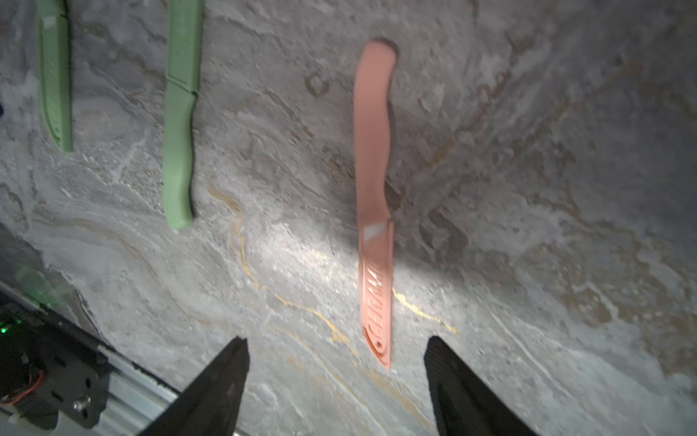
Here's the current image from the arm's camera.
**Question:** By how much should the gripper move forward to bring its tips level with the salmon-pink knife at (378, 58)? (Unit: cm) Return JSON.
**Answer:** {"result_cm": 8.3}

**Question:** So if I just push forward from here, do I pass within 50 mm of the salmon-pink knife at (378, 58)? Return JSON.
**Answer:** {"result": false}

